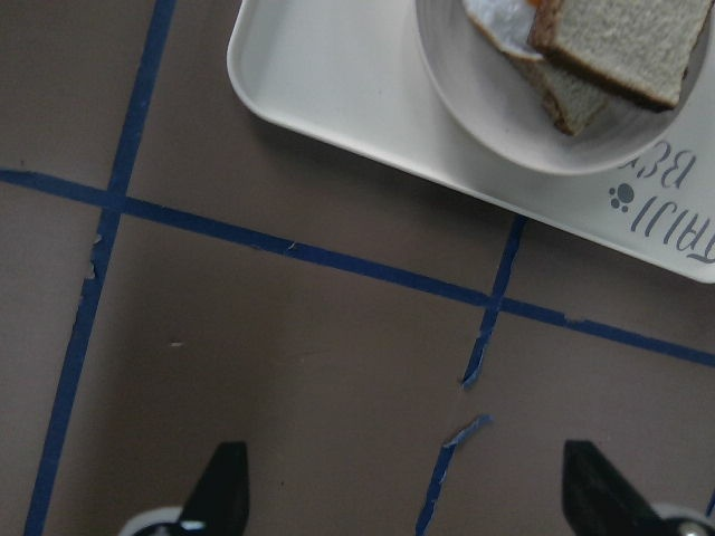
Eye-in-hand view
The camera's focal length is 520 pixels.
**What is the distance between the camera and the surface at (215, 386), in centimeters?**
34.6

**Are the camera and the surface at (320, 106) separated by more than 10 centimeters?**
Yep.

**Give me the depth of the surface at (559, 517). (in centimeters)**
41.3

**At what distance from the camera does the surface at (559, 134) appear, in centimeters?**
32.4

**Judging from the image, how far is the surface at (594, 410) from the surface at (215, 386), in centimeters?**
28.3

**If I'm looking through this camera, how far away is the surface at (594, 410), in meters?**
0.397

